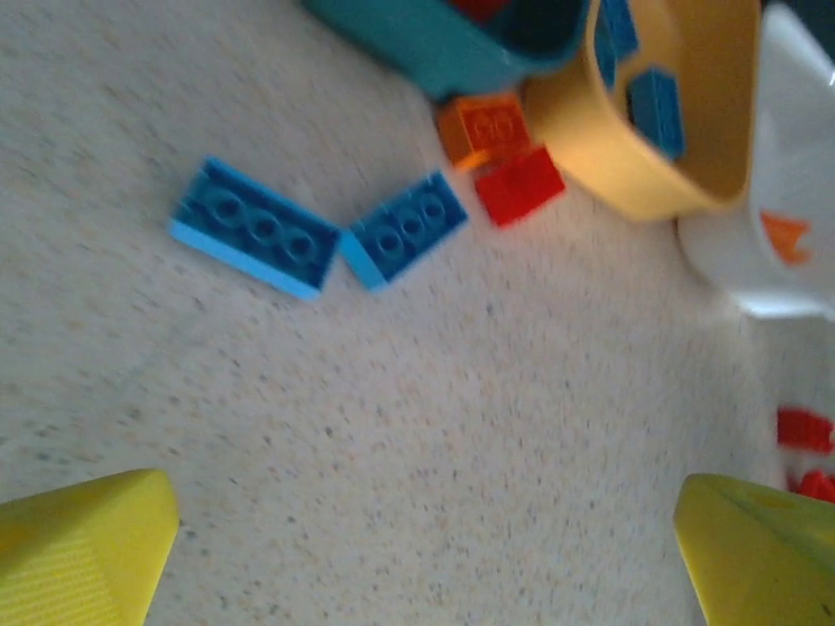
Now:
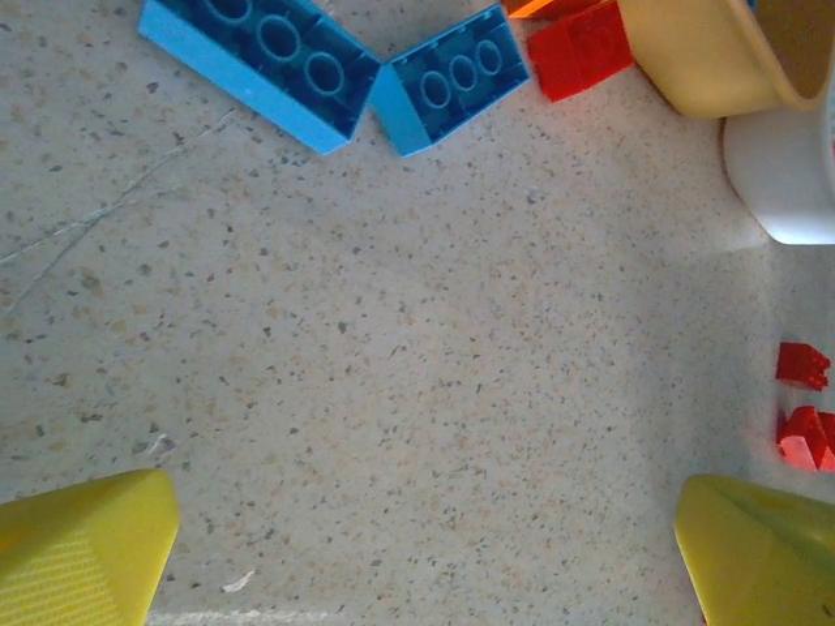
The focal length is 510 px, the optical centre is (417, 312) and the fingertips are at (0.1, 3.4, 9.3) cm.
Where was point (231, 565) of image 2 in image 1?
out of view
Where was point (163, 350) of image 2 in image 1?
[187, 461]
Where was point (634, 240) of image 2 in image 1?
[597, 331]
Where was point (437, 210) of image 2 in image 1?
[405, 329]
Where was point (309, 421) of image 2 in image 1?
[304, 511]
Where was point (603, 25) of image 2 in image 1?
[534, 166]
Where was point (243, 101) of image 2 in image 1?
[245, 272]
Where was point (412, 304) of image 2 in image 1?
[388, 407]
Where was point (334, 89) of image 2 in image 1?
[306, 254]
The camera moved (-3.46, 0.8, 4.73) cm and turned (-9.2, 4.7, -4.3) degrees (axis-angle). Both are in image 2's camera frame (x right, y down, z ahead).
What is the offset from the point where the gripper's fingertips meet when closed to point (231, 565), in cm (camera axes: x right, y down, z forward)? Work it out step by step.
Same point in image 1: out of view, so can't triangulate
Depth ≈ 16.3 cm
Right of the camera = (x - centre x) · depth / focal length = (231 - 417) · 16.3 / 510 = -5.9 cm
Down from the camera = (y - centre y) · depth / focal length = (565 - 312) · 16.3 / 510 = 8.1 cm
From the fingertips = (right, down, depth) - fingertips = (-5.9, 8.1, 16.3) - (0.1, 3.4, 9.3) = (-6.0, 4.7, 7.0) cm
Between the fingers? no
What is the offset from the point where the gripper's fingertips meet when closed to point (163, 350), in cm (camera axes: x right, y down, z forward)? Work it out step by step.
Same point in image 1: (187, 461)
Lens distortion: small
Corrected for the turn = (187, 461) rotated by (9.2, -4.7, 4.3) degrees = (135, 361)
Disparity in x = 135 - 163 = -28 px
Pixels from centre = 135 - 417 = -282 px
Depth = (focal length · move right - pixels from centre · move ahead) / disparity = (510 · (-3.46) - (-282) · 4.73) / (-28) = (-1764.6 - (-1333.86)) / (-28) = -430.74 / (-28) = 15.4 cm
Right of the camera = (x - centre x) · depth / focal length = (163 - 417) · 15.4 / 510 = -7.7 cm
Down from the camera = (y - centre y) · depth / focal length = (350 - 312) · 15.4 / 510 = 1.1 cm
From the fingertips = (right, down, depth) - fingertips = (-7.7, 1.1, 15.4) - (0.1, 3.4, 9.3) = (-7.8, -2.3, 6.1) cm
Between the fingers? no
